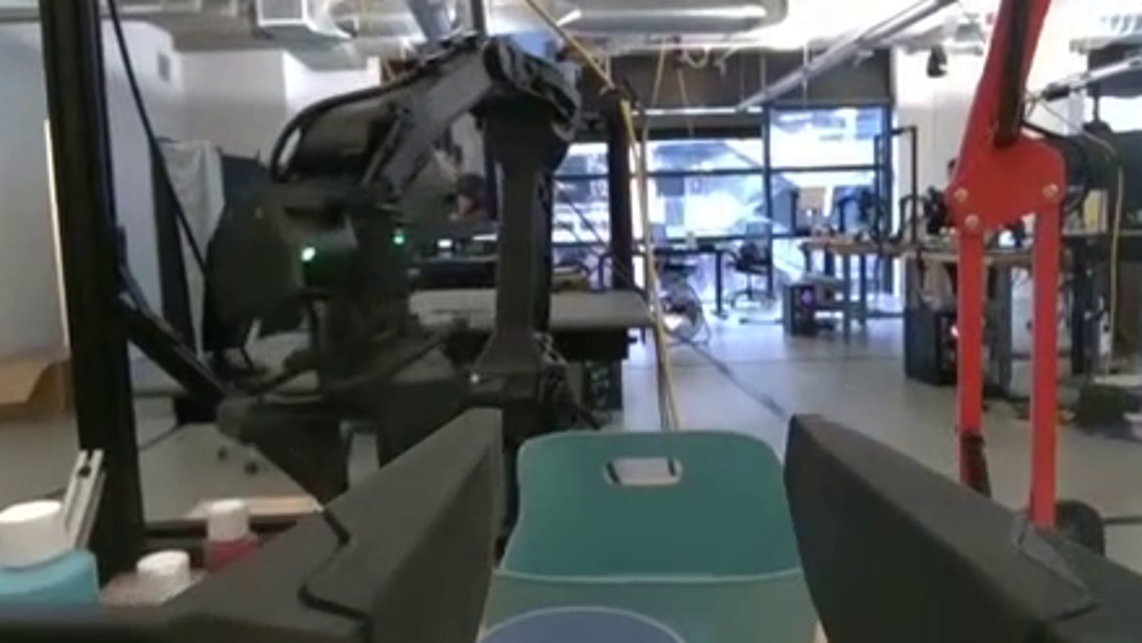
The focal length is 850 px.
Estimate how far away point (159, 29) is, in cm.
534.4
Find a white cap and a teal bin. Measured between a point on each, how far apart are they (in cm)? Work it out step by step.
White cap: at (29, 529), depth ≈ 37.5 cm
Teal bin: at (654, 534), depth ≈ 63.4 cm
Difference across the image ≈ 31.1 cm
Depth difference = 63.4 - 37.5 = 25.9 cm
Straight-line distance = √(difference across the image² + depth difference²) = √(31.1² + 25.9²) = 40.5 cm
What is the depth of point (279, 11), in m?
4.96
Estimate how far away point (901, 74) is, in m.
5.78
